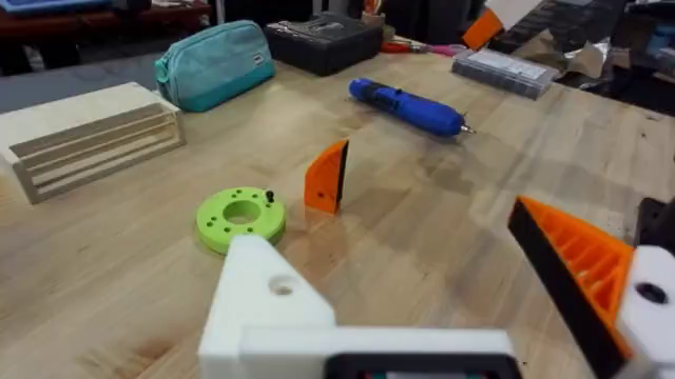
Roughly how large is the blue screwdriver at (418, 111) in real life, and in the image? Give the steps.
Physical size ~ 22.2 cm
Endpoints: (349, 88), (475, 131)
Size in pixels = sqrt((475 - 349)**2 + (131 - 88)**2) = 133 px
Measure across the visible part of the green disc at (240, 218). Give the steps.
Physical size ~ 8.6 cm
Endpoints: (198, 228), (283, 208)
Size in pixels = sqrt((283 - 198)**2 + (228 - 208)**2) = 87 px
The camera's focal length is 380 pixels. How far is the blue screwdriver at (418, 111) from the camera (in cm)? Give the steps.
Distance from the camera = focal length * physical size / size in pixels = 380 * 22.2 / 133 = 63.4 cm
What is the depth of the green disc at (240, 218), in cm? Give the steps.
Distance from the camera = focal length * physical size / size in pixels = 380 * 8.6 / 87 = 37.6 cm
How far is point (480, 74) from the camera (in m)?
0.810
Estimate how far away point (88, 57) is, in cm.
138.1
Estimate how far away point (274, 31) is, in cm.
76.7
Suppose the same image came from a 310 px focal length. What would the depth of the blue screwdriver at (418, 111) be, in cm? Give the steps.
Distance from the camera = focal length * physical size / size in pixels = 310 * 22.2 / 133 = 51.7 cm
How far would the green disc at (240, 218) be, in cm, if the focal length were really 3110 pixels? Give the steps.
Distance from the camera = focal length * physical size / size in pixels = 3110 * 8.6 / 87 = 307.4 cm
